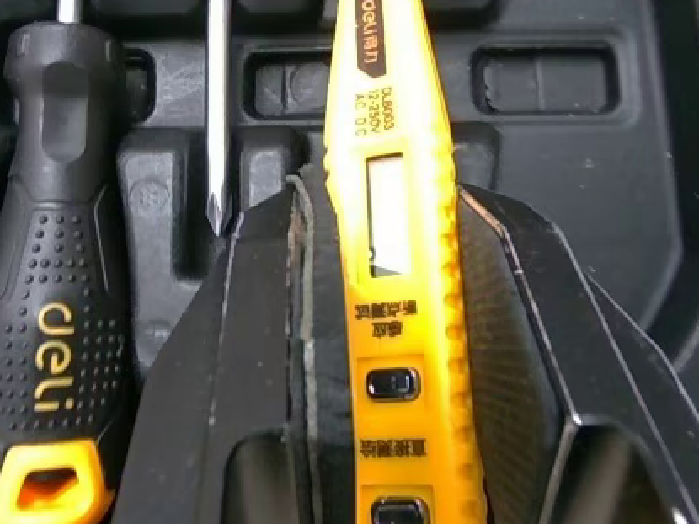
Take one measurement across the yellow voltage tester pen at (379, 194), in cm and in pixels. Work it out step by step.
Actual span ≈ 1.8 cm
Edge pixels: (331, 198), (457, 188)
Span in pixels = √((457 - 331)² + (198 - 188)²) = 126 px
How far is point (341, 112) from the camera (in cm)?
9.9
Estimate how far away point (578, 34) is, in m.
0.130
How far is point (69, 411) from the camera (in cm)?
10.5
